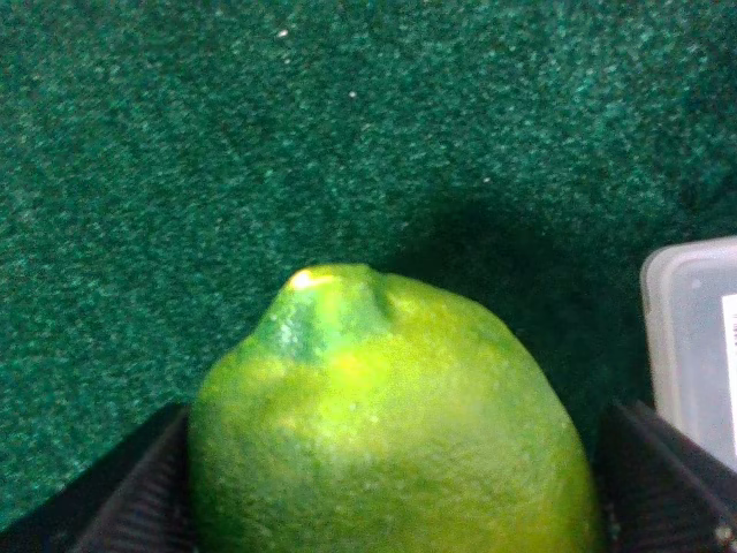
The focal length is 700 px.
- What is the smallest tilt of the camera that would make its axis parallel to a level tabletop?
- 82°
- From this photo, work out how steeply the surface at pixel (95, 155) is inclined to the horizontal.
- 0°
